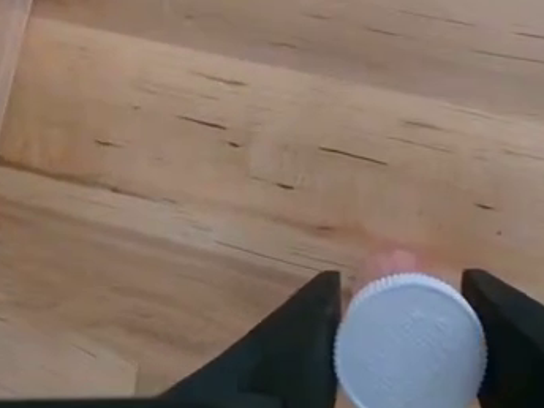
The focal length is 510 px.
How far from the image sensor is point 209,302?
16.0 cm

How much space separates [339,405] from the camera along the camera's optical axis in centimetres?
15.3

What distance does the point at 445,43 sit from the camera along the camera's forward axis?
0.14m

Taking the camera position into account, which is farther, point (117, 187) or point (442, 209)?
point (117, 187)

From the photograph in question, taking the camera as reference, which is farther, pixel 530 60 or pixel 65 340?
pixel 65 340

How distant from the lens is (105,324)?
0.550 ft

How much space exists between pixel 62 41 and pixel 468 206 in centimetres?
13.2

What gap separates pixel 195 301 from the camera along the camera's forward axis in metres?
0.16

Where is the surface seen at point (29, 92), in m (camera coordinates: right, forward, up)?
(-0.073, 0.170, 0.034)

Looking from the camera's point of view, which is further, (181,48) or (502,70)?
(181,48)

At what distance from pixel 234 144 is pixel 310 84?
0.094 feet

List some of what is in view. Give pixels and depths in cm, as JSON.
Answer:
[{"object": "white cap", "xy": [408, 347], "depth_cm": 8.4}]

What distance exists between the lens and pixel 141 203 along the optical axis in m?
0.16

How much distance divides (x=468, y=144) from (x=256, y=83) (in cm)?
6.4

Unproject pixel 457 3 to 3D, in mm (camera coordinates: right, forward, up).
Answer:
(53, 139, 57)

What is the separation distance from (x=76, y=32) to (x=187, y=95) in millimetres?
40

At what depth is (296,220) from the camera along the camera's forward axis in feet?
0.50

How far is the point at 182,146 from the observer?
16.0cm
